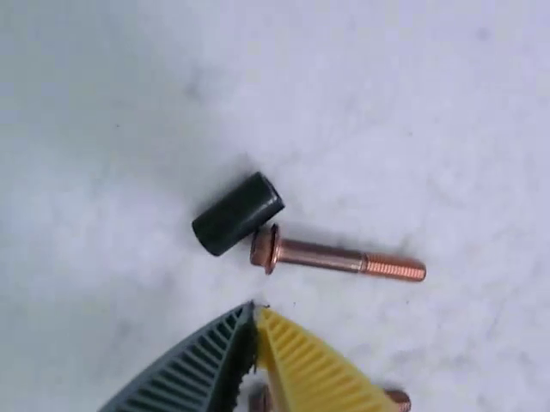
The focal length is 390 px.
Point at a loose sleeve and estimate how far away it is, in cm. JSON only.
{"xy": [237, 213], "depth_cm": 13.3}
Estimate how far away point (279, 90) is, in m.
0.129
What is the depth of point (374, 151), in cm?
13.9
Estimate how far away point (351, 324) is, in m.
0.172
